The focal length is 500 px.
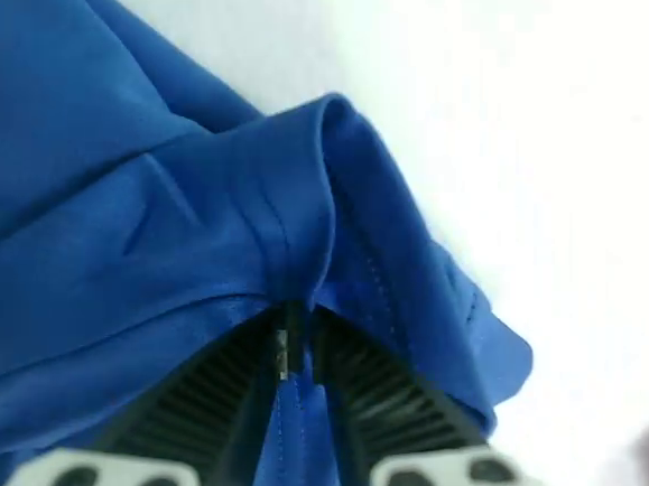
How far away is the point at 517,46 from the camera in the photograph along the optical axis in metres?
0.131

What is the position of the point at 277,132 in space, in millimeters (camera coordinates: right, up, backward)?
(-11, 27, -123)

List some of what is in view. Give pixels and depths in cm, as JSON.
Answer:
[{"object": "blue shirt", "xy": [184, 213], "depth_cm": 12.8}]

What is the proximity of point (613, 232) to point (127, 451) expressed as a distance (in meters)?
0.138

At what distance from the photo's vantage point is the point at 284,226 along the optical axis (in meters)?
0.127

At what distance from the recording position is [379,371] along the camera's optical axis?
0.339 feet

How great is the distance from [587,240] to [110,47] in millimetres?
140

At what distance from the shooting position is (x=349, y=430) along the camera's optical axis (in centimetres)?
8.9

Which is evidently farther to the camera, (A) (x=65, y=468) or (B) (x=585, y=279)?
(B) (x=585, y=279)

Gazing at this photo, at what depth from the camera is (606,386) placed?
0.538 feet

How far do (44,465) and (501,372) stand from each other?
0.120m

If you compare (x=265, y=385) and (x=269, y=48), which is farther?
(x=269, y=48)

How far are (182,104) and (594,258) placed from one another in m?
0.125

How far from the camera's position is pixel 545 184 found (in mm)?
143

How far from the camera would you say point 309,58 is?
13.3cm

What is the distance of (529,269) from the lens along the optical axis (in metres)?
0.151

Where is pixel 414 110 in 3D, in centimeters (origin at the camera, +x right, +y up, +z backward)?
(2.4, 3.6, -13.7)

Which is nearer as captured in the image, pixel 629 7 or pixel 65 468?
pixel 65 468
